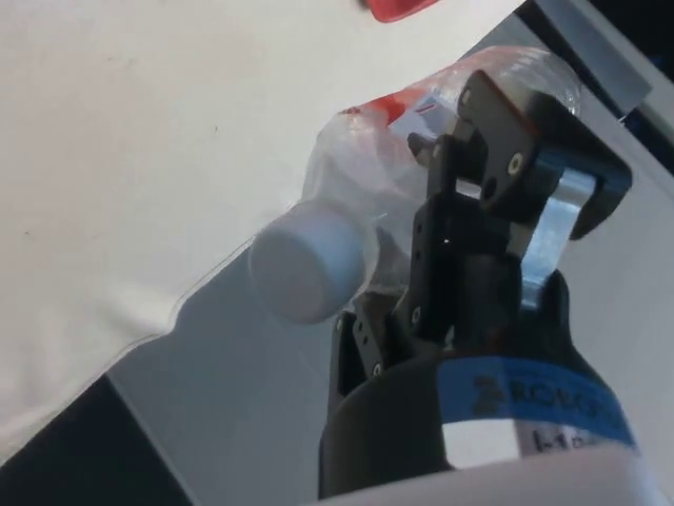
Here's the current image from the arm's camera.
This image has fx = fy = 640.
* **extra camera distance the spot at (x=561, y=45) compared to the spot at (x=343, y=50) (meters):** 0.706
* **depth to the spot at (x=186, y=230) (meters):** 0.635
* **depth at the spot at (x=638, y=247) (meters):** 1.115
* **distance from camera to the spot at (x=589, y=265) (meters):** 1.122
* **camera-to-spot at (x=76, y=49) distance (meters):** 0.354
